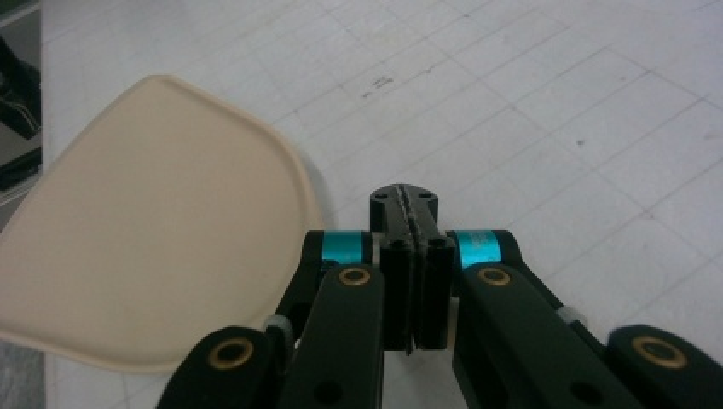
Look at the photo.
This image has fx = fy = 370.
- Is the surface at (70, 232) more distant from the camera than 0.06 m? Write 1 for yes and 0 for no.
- 1
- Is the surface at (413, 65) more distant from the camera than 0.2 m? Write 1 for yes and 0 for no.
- 0
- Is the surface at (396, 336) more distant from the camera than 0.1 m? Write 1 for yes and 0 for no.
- 0
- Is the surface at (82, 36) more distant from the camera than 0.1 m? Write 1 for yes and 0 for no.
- 1
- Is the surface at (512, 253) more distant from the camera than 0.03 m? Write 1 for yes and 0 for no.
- 1
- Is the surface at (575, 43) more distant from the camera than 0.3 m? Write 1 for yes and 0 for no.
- 0
